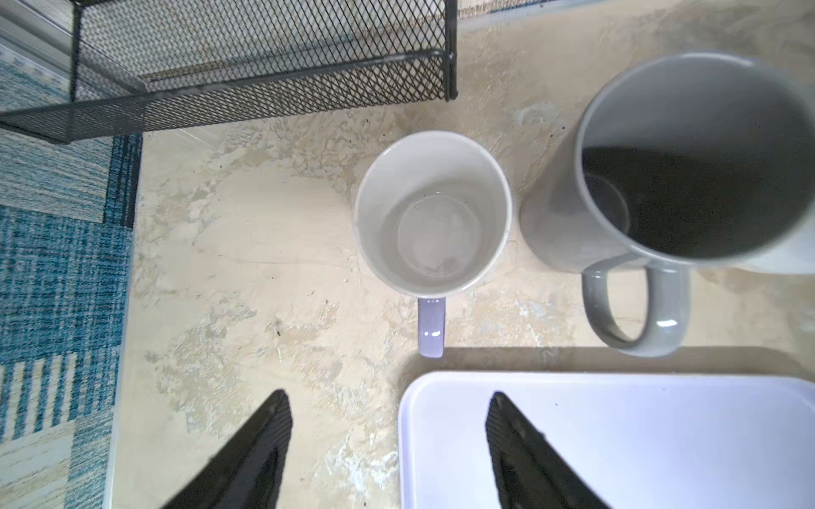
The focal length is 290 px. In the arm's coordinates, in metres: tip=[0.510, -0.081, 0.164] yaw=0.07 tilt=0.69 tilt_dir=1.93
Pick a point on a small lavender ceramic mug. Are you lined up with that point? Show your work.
Small lavender ceramic mug: pixel (434, 215)
Going straight down, the gripper lands at: (428, 347)
Gap right in the image ≈ 0.008 m
Gap up in the image ≈ 0.102 m
Image right, in the arm's axes = (cos(yaw), sin(yaw)) = (cos(0.07), sin(0.07)) = (0.998, 0.070)
Image up, in the arm's axes = (-sin(yaw), cos(yaw)) = (-0.070, 0.998)
Move = gap right × image right + gap up × image up = 0.008 × (0.998, 0.070) + 0.102 × (-0.070, 0.998) = (0.001, 0.102) m
Goal = tip + move = (0.510, -0.081) + (0.001, 0.102) = (0.511, 0.021) m
Distance to move = √(0.001² + 0.102²) = 0.102 m
Lined up (within 0.02 m)? 0.102 ≥ 0.02, so no
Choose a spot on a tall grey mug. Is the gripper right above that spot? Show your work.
Tall grey mug: pixel (688, 168)
Going straight down, the gripper lands at: (428, 347)
Gap right in the image ≈ 0.143 m
Gap up in the image ≈ 0.094 m
Image right, in the arm's axes = (cos(yaw), sin(yaw)) = (cos(0.07), sin(0.07)) = (0.998, 0.070)
Image up, in the arm's axes = (-sin(yaw), cos(yaw)) = (-0.070, 0.998)
Move = gap right × image right + gap up × image up = 0.143 × (0.998, 0.070) + 0.094 × (-0.070, 0.998) = (0.136, 0.104) m
Goal = tip + move = (0.510, -0.081) + (0.136, 0.104) = (0.646, 0.023) m
Distance to move = √(0.136² + 0.104²) = 0.171 m
Lined up (within 0.02 m)? 0.171 ≥ 0.02, so no
